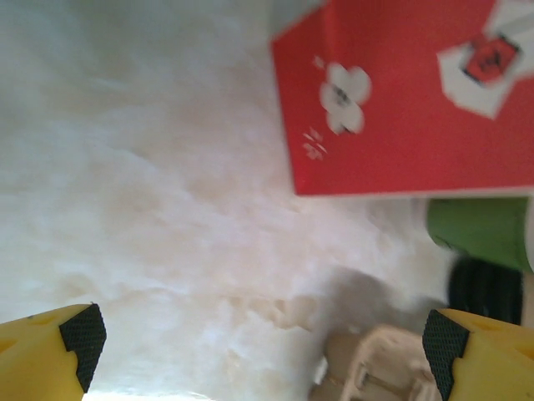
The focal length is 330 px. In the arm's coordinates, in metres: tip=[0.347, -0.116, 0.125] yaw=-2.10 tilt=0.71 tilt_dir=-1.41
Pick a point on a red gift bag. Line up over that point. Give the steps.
Red gift bag: at (406, 95)
Where the gripper would land: (156, 258)
Offset right in the picture ≈ 0.085 m
Offset up in the picture ≈ 0.082 m
Picture right, in the arm's axes = (cos(yaw), sin(yaw)) = (cos(-2.10), sin(-2.10)) = (-0.505, -0.863)
Picture up, in the arm's axes = (-sin(yaw), cos(yaw)) = (0.863, -0.505)
Move = offset right × picture right + offset up × picture up = 0.085 × (-0.505, -0.863) + 0.082 × (0.863, -0.505) = (0.028, -0.115) m
Goal = tip + move = (0.347, -0.116) + (0.028, -0.115) = (0.375, -0.231) m
Length of the move = √(0.028² + (-0.115)²) = 0.118 m
Already lined up (within 0.02 m)? 0.118 ≥ 0.02, so no
